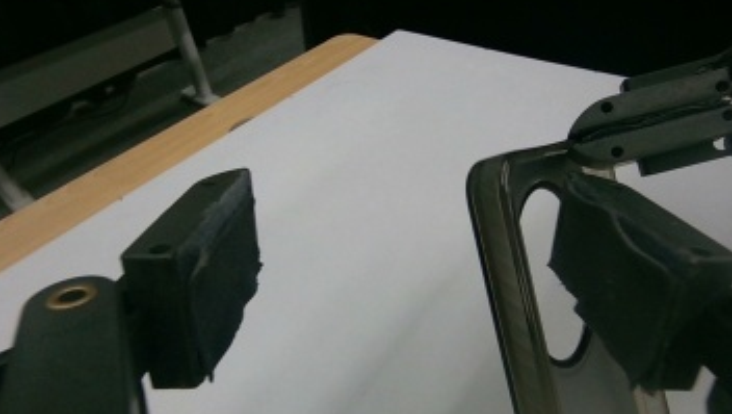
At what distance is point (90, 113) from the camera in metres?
1.869

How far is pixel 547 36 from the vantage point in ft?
3.602

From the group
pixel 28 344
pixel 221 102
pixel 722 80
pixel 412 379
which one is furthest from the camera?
pixel 221 102

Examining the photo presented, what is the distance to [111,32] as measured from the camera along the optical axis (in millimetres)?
1557

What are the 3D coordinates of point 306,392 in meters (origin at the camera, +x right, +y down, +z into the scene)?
(-0.032, 0.099, 0.239)

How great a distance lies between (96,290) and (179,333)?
0.015 meters

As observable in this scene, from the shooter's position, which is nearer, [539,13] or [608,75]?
[608,75]

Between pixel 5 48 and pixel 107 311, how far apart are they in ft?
6.397

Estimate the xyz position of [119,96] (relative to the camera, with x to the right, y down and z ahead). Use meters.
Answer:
(-1.055, -0.471, 1.945)

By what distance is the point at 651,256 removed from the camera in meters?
0.075

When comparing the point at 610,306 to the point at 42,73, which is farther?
the point at 42,73

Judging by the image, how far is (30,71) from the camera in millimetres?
1401

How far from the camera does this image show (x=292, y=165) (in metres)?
0.392

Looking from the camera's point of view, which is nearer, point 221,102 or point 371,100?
point 371,100

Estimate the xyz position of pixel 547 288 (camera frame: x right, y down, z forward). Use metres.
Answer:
(0.113, 0.050, 0.276)

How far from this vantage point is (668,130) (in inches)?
4.86

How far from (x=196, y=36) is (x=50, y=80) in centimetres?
85.3

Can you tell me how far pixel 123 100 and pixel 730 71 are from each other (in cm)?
217.3

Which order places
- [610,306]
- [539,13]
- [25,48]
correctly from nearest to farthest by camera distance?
[610,306], [539,13], [25,48]

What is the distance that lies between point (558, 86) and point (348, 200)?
0.866 feet

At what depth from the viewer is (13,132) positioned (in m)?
1.700

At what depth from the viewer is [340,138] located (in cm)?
41.8

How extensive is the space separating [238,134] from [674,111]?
37.9cm
